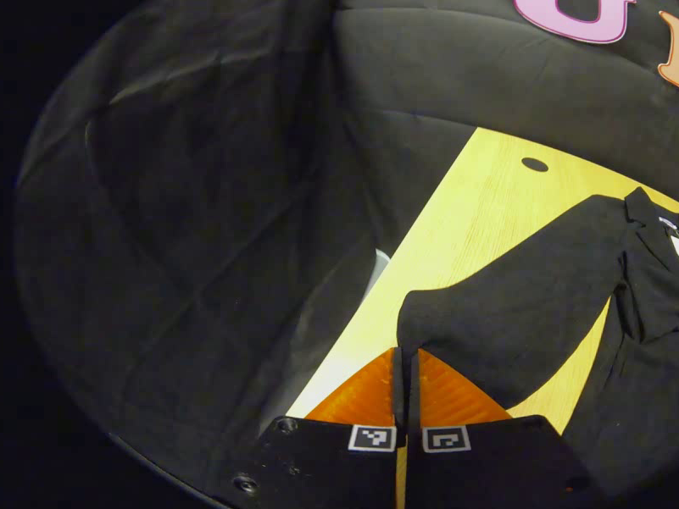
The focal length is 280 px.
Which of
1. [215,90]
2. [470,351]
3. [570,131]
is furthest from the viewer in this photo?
[570,131]

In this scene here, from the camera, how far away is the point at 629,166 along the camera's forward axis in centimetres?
31.6

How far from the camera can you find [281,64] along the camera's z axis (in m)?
0.39

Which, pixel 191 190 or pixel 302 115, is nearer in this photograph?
pixel 191 190

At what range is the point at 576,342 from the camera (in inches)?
5.79

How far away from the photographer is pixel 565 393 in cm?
12.4

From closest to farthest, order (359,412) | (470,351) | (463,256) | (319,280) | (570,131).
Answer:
(359,412), (470,351), (463,256), (570,131), (319,280)

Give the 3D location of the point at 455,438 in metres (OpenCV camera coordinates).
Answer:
(0.030, 0.066, 0.059)

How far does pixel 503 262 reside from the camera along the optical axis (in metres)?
0.22

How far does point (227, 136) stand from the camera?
361mm

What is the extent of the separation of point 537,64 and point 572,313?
57.8cm

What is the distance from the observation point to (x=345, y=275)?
2.650 feet

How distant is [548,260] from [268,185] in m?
0.45

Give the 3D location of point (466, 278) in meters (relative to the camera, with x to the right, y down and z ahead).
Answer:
(0.111, 0.025, 0.217)

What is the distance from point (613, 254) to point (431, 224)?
9.16 inches

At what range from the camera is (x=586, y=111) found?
31.3 centimetres

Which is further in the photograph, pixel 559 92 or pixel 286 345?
pixel 286 345

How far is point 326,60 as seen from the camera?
51.2 centimetres

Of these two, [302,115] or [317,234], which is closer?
[302,115]

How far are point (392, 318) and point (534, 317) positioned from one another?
0.393ft

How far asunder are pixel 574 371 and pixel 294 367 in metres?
0.65

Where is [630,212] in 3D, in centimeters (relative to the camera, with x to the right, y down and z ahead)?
(43.1, -6.8, 22.0)

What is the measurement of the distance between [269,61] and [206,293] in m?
0.47
